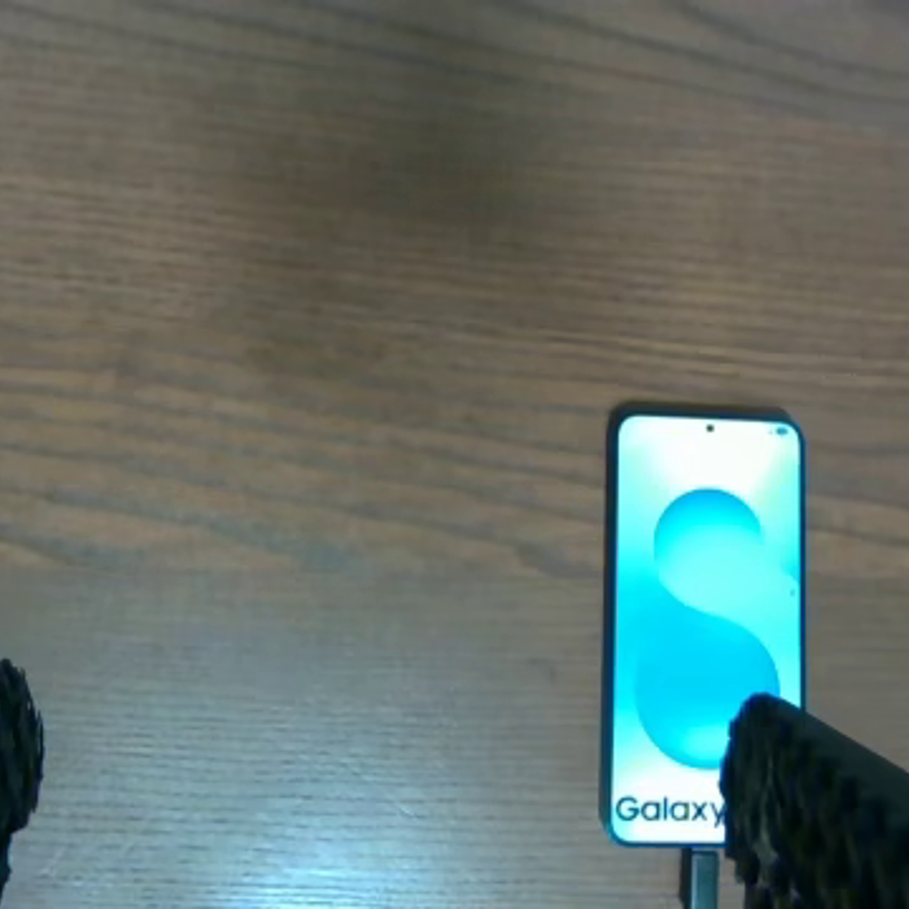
(1) Along the approach direction, how far is the phone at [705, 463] past the fingertips?
Solution: 8.0 inches
(2) For alignment with the phone, would you move the gripper left or right?
Solution: Right
